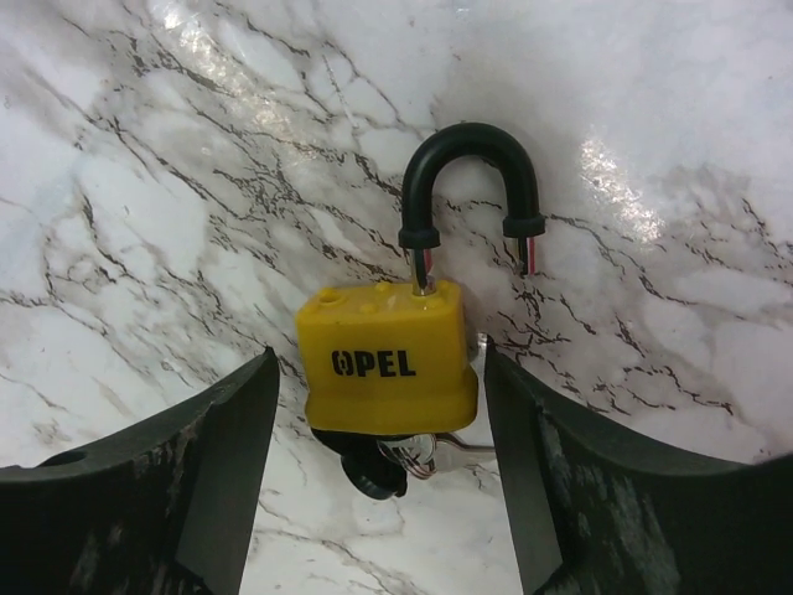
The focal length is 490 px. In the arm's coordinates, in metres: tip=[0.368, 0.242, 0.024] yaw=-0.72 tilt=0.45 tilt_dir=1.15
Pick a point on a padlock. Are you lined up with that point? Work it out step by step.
Padlock: at (389, 374)
Going straight down, the gripper lands at: (379, 364)
Gap right in the picture ≈ 0.007 m
Gap up in the picture ≈ 0.010 m (measured in the arm's xy plane; from this camera angle, the point appears below the landing spot)
Picture right, in the arm's axes = (cos(yaw), sin(yaw)) = (cos(-0.72), sin(-0.72)) = (0.752, -0.659)
Picture up, in the arm's axes = (-sin(yaw), cos(yaw)) = (0.659, 0.752)
Move = gap right × picture right + gap up × picture up = 0.007 × (0.752, -0.659) + 0.010 × (0.659, 0.752) = (0.012, 0.003) m
Target = tip + move = (0.368, 0.242) + (0.012, 0.003) = (0.380, 0.245) m
Distance to move = √(0.012² + 0.003²) = 0.012 m
Lined up (within 0.02 m)? 0.012 < 0.02, so yes
